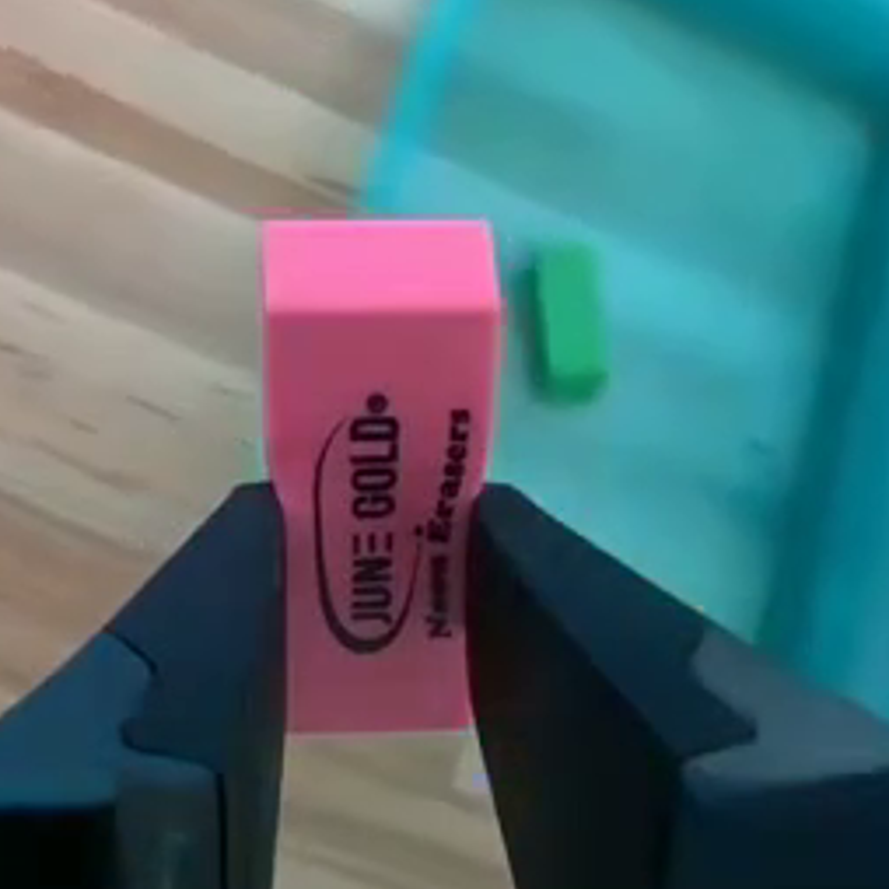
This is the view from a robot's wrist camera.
The span of the pink eraser from edge to edge is 0.7 inches.
The longest measurement of the pink eraser is around 1.9 inches.
Between the pink eraser and the teal bin, the object deeper in the scene is the teal bin.
